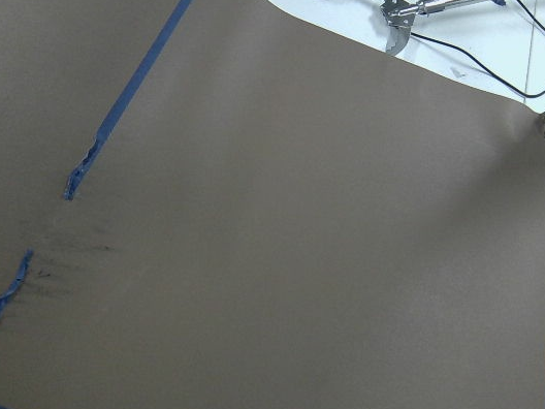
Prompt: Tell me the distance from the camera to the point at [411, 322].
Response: It's about 0.364 m away.

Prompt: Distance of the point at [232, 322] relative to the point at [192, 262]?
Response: It's about 0.053 m.

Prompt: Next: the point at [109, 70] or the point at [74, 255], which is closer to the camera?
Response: The point at [74, 255] is the nearer one.

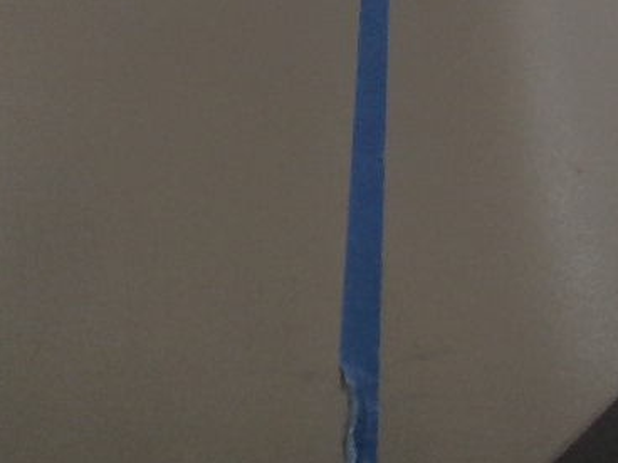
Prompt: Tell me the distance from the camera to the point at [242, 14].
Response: It's about 0.270 m away.

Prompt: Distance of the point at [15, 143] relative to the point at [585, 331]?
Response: It's about 0.172 m.

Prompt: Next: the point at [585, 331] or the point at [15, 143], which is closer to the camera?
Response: The point at [585, 331] is the nearer one.

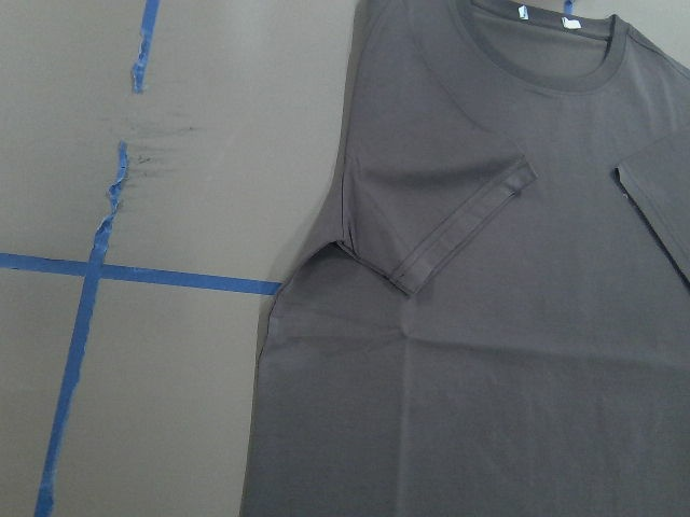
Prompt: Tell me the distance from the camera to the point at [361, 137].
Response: It's about 0.424 m away.

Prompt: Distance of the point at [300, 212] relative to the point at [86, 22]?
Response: It's about 0.230 m.

